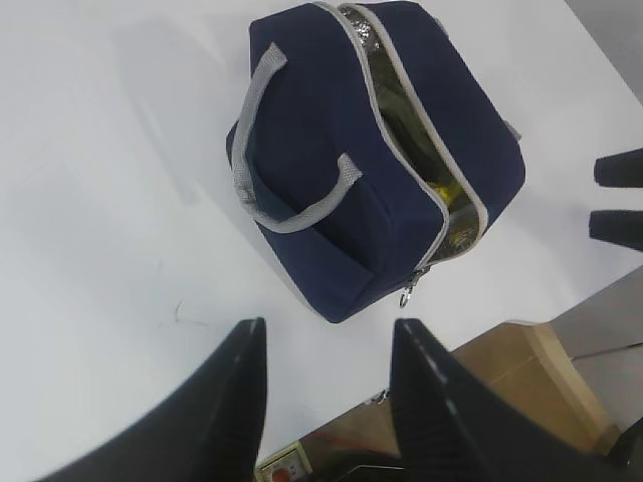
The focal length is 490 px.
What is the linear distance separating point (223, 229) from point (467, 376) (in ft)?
1.449

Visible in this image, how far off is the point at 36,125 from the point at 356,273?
35.9 centimetres

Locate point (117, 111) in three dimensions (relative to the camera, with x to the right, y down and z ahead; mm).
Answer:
(-217, -120, 527)

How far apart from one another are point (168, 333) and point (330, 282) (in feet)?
0.530

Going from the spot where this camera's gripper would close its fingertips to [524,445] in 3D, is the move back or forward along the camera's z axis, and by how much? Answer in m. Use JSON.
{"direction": "back", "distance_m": 0.051}

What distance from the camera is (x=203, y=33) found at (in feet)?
1.944

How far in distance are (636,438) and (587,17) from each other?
1046 mm

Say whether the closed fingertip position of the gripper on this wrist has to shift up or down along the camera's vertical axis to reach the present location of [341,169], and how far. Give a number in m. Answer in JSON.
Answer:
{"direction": "up", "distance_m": 0.074}

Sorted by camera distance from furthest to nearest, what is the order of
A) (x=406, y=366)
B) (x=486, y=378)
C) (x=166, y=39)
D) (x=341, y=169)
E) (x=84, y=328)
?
(x=486, y=378) → (x=166, y=39) → (x=84, y=328) → (x=341, y=169) → (x=406, y=366)

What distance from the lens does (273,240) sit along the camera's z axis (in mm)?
482

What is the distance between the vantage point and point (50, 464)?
1.314 feet

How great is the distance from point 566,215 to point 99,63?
593mm

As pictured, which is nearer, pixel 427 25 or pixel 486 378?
pixel 427 25

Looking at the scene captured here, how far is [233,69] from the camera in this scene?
1.924ft

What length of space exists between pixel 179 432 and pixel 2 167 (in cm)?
50.0

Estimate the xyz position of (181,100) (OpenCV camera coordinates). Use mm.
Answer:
(-156, -138, 552)

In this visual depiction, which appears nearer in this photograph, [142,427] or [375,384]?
[142,427]

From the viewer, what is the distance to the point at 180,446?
0.068m

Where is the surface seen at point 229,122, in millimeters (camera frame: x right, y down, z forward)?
(-104, -116, 559)

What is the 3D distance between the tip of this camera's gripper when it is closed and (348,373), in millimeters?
391

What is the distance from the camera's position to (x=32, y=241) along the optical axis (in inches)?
18.05

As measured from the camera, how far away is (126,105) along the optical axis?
0.533m

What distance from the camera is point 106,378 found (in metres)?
0.434

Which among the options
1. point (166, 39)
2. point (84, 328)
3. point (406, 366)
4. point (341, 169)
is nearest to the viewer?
point (406, 366)

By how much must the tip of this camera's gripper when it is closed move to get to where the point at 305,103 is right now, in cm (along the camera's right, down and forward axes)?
(-1.4, -12.2, 23.3)

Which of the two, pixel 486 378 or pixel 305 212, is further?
pixel 486 378

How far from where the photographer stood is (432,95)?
378 millimetres
